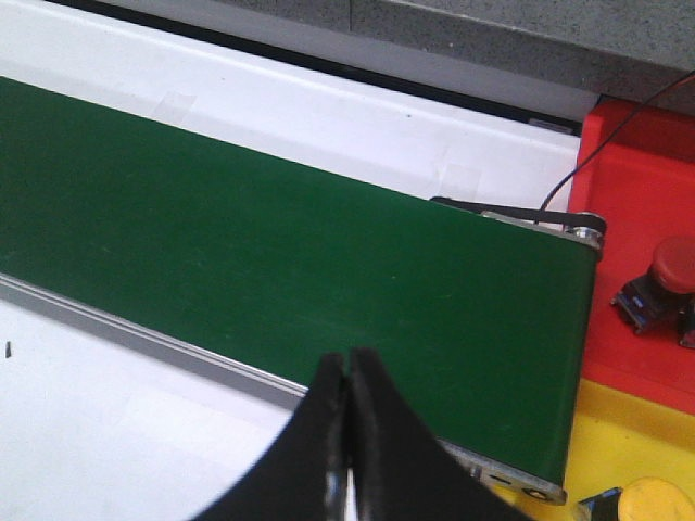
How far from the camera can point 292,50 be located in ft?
1.759

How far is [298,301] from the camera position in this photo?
327 millimetres

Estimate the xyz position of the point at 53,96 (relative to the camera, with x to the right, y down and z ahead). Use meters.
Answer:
(-0.227, -0.119, 0.422)

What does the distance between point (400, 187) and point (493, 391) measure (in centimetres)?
20.7

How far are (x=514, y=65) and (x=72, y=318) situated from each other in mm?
396

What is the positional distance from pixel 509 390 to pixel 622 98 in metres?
0.271

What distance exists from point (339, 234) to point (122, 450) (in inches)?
7.77

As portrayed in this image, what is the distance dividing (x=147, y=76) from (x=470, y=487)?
1.793ft

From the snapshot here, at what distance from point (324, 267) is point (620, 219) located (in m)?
0.256

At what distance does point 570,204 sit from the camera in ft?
1.331

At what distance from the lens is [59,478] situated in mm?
339

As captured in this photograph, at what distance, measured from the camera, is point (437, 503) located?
0.063 meters

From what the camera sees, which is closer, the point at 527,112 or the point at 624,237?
the point at 624,237

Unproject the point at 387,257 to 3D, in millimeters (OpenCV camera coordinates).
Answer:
(28, 6, 342)

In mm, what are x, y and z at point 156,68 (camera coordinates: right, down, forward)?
(-186, -178, 536)

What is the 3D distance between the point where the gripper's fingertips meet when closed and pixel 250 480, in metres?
0.049

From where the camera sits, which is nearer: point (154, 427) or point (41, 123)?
point (154, 427)

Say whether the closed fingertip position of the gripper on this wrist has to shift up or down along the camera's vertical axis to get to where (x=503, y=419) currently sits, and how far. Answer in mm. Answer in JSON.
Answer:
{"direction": "down", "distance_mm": 60}

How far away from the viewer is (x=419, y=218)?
0.355 meters

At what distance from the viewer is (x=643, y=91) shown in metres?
0.416

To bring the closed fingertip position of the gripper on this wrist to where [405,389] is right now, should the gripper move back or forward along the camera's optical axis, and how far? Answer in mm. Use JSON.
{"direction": "forward", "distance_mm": 182}

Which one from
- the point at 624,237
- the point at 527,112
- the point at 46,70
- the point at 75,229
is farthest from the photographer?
the point at 46,70

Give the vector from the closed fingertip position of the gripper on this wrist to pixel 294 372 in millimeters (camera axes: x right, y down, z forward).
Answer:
(-31, 39, 187)

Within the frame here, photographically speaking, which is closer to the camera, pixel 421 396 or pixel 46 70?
pixel 421 396

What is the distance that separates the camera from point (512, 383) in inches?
11.77

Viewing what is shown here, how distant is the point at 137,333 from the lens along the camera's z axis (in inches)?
12.64

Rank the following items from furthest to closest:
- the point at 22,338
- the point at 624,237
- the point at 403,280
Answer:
the point at 624,237
the point at 22,338
the point at 403,280
